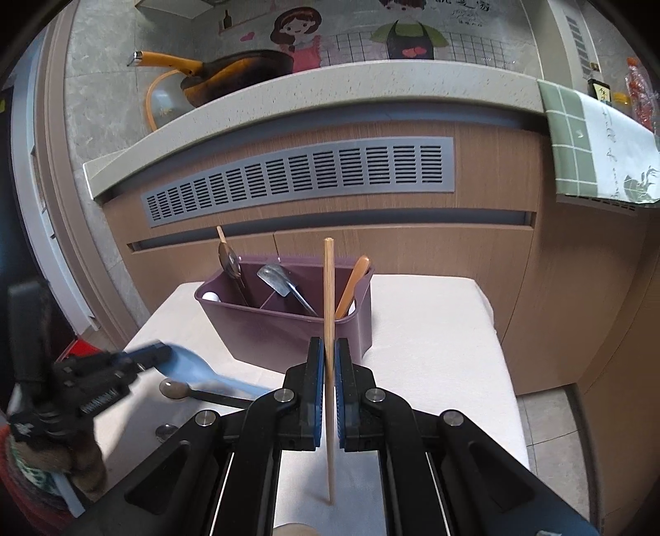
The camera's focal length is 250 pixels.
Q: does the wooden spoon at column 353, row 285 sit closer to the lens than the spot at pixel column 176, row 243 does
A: Yes.
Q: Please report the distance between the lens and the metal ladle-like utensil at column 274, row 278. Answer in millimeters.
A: I'd say 267 mm.
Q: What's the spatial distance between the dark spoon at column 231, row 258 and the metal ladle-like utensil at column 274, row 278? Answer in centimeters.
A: Close to 7.3 cm.
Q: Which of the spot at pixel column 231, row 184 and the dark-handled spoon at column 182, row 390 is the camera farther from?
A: Probably the spot at pixel column 231, row 184.
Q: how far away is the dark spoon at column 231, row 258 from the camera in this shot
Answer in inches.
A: Roughly 11.7 in.
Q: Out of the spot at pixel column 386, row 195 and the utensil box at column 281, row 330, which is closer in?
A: That would be the utensil box at column 281, row 330.
